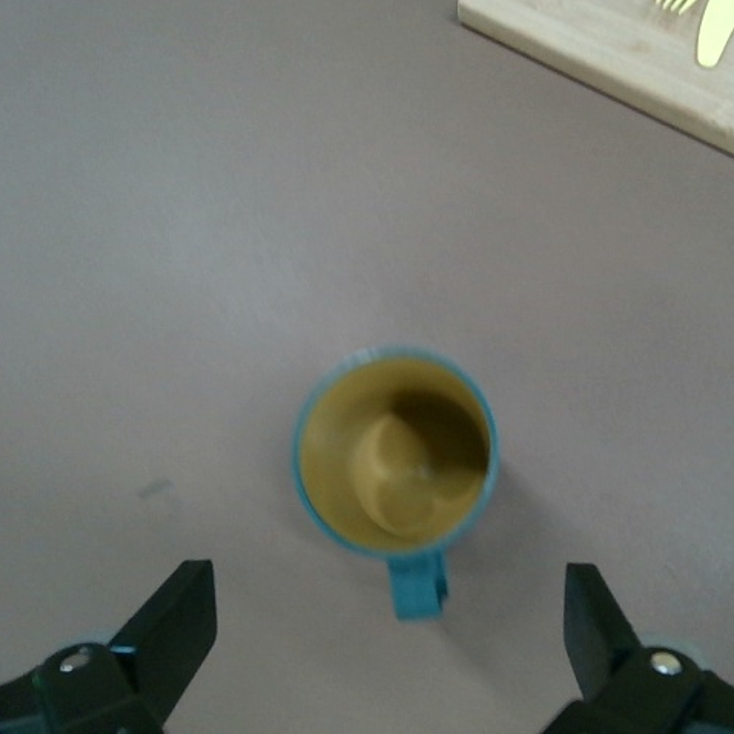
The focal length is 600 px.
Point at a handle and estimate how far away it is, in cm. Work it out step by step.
Location: (416, 576)
Opposite edges: (415, 556), (424, 618)
Span in pixels = √((424 − 415)² + (618 − 556)²) = 63 px
True span ≈ 2.5 cm
Distance = focal length × true span ÷ span in pixels = 600 × 2.5 ÷ 63 = 23.8 cm
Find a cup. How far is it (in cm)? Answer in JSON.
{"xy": [396, 435], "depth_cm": 33.0}
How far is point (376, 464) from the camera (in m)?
0.326
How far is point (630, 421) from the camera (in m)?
0.324
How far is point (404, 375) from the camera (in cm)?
27.0
